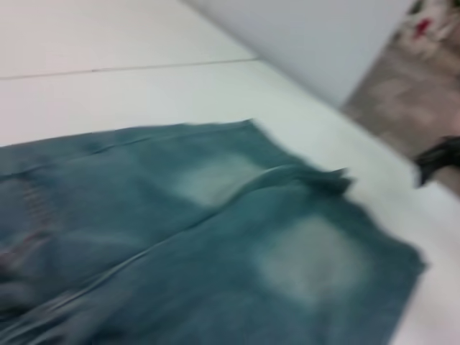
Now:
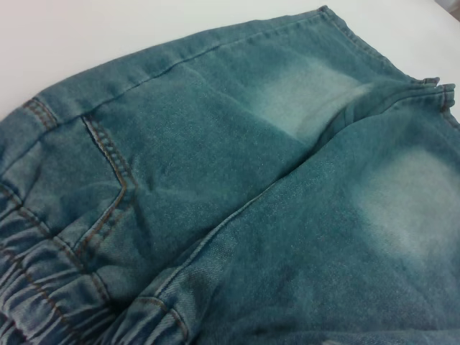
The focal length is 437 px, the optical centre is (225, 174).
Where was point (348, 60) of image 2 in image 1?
[266, 158]
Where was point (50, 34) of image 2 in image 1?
out of view
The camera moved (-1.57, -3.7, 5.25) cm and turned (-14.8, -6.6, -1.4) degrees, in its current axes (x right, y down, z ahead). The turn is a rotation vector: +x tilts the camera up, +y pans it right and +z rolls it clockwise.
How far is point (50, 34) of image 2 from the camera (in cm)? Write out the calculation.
In image 1: out of view, so can't triangulate
Depth ≈ 33.5 cm
